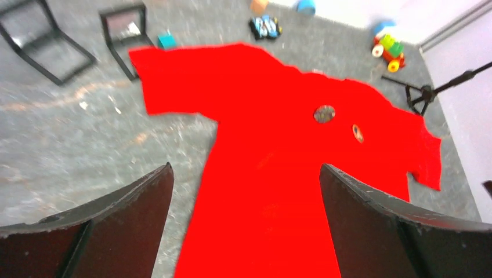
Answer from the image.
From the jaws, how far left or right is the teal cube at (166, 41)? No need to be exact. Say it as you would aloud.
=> Left one hundred forty-four millimetres.
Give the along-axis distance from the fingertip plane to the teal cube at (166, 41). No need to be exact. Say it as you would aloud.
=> Three hundred thirty-seven millimetres.
